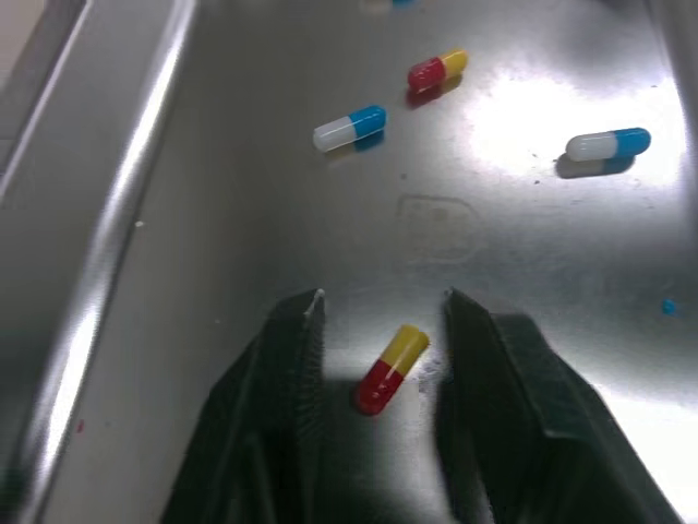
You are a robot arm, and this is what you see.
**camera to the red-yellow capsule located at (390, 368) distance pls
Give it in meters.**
Roughly 0.094m

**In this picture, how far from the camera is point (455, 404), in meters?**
Roughly 0.093m

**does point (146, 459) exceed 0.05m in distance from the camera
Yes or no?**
Yes

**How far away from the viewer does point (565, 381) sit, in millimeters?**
Roughly 64mm

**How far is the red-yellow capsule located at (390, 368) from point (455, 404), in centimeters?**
Roughly 1.6cm

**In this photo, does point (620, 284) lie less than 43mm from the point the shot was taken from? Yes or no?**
No

